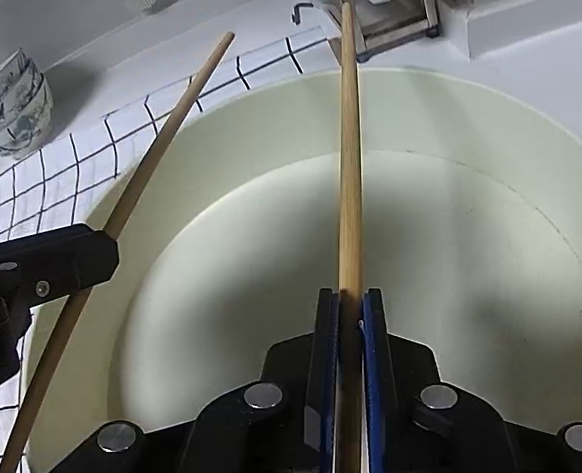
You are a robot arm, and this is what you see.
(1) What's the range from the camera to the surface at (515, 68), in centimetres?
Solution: 31.7 centimetres
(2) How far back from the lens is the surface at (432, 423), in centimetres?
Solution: 7.4 centimetres
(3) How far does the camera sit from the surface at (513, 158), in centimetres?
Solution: 21.7 centimetres
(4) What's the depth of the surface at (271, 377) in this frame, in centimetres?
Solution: 9.0 centimetres
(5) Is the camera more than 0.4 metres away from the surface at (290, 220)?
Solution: no
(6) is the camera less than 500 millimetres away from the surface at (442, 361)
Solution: yes
